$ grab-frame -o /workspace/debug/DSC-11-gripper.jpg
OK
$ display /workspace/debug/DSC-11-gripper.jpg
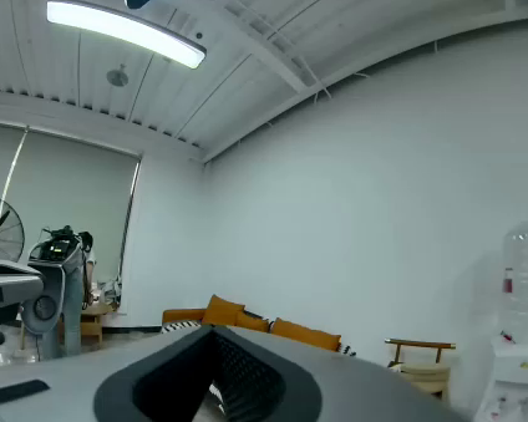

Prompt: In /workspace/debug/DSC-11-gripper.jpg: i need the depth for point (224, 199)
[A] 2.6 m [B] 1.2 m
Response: A

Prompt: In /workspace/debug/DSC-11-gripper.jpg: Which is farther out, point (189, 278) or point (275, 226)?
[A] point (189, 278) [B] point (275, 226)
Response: A

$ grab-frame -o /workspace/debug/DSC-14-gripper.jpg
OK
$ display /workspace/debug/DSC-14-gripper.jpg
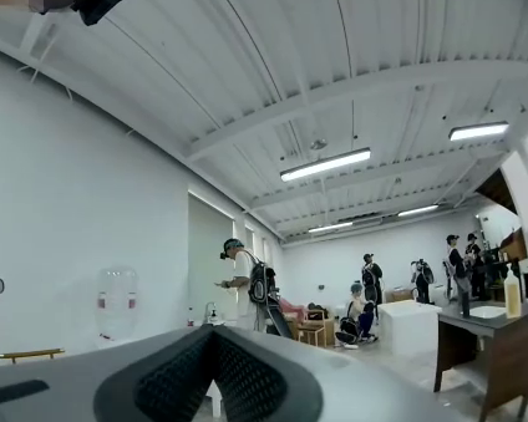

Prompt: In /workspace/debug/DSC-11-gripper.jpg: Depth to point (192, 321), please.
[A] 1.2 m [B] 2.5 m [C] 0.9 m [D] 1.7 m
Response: D

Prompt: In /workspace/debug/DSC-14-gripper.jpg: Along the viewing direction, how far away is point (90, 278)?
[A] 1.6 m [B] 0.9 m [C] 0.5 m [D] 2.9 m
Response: B

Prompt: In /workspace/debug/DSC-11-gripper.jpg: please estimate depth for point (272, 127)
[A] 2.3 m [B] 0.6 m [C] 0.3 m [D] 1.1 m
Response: A

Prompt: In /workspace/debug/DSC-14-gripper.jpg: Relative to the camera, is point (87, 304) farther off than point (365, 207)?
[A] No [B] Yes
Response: A

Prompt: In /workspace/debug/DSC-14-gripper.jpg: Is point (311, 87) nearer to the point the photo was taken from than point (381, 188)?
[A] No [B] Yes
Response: B

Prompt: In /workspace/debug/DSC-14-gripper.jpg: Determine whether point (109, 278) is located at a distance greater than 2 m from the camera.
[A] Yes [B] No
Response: B

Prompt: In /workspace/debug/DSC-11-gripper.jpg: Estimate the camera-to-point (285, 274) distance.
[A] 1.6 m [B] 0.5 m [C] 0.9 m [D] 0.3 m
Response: A

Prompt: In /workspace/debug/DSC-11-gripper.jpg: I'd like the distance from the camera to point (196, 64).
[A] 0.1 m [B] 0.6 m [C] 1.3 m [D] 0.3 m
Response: C

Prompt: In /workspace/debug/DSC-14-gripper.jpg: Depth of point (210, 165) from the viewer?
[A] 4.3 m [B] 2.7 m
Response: B

